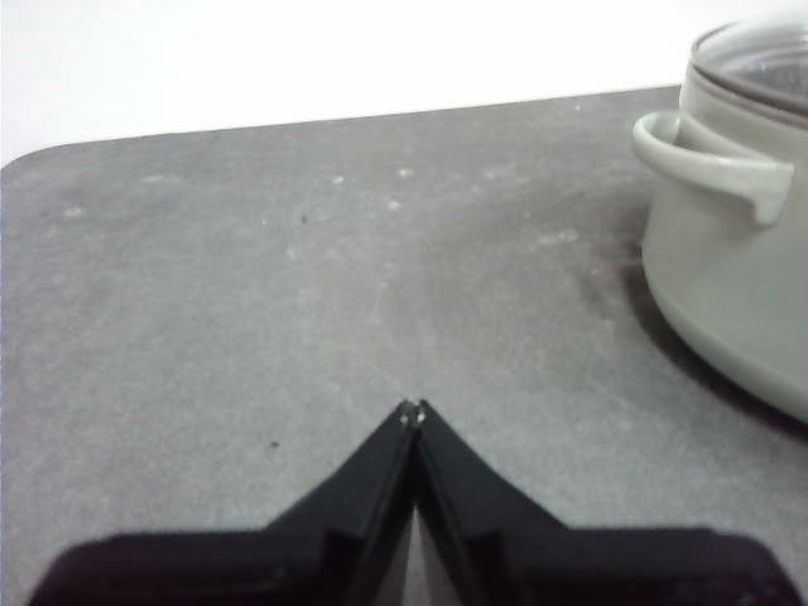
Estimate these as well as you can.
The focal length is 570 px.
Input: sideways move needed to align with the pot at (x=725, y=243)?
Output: Looks like 13.2 centimeters right.
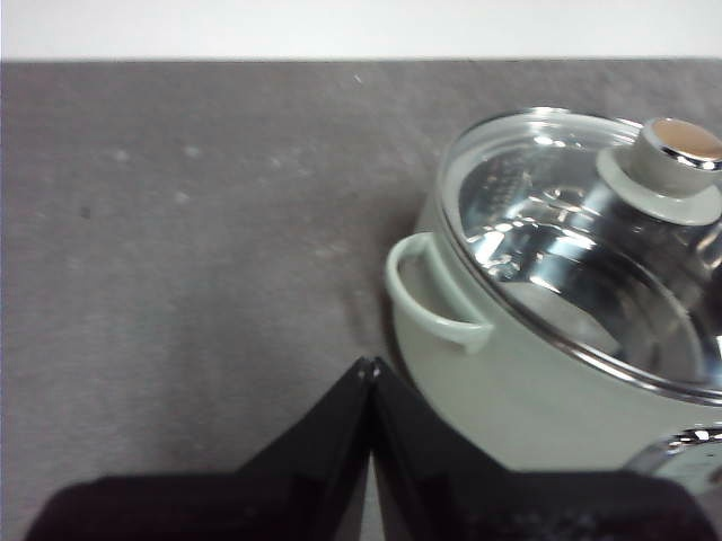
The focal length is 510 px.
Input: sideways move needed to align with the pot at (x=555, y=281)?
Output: Looks like 15.6 centimeters right.
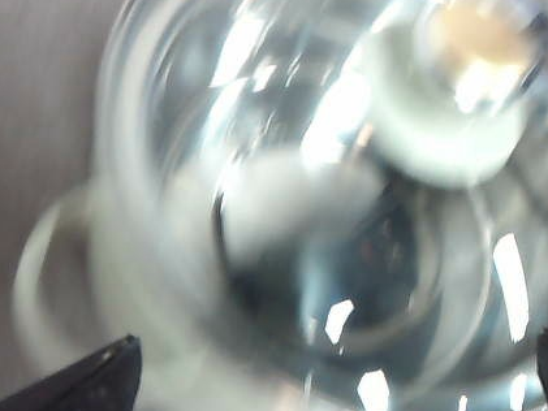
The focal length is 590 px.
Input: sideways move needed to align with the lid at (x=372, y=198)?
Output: Looks like 2.1 centimeters right.
